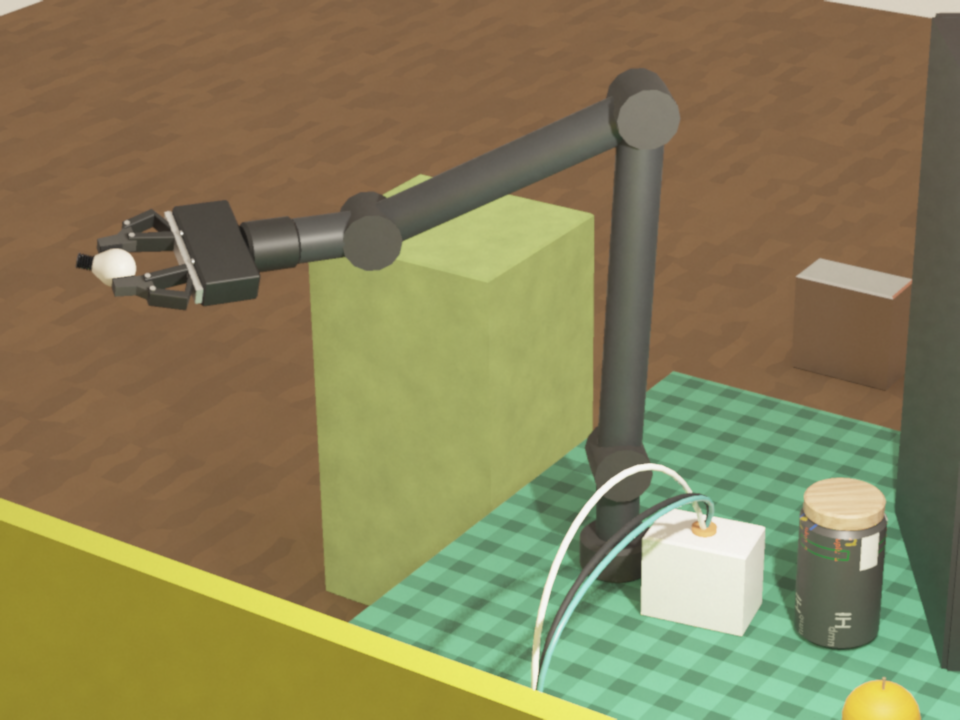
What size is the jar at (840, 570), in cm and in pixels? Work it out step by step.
Physical span ≈ 14.5 cm
Endpoints: (836, 649), (845, 478)
Span in pixels = sqrt((845 - 836)^2 + (649 - 478)^2) = 171 px
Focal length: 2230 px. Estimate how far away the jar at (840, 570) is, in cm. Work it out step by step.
Distance from the camera = focal length * physical span / span in pixels = 2230 * 14.5 / 171 = 189.1 cm
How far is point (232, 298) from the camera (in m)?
1.857
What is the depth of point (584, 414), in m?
3.693
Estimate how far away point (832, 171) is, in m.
5.519
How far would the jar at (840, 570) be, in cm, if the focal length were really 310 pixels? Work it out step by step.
Distance from the camera = focal length * physical span / span in pixels = 310 * 14.5 / 171 = 26.3 cm
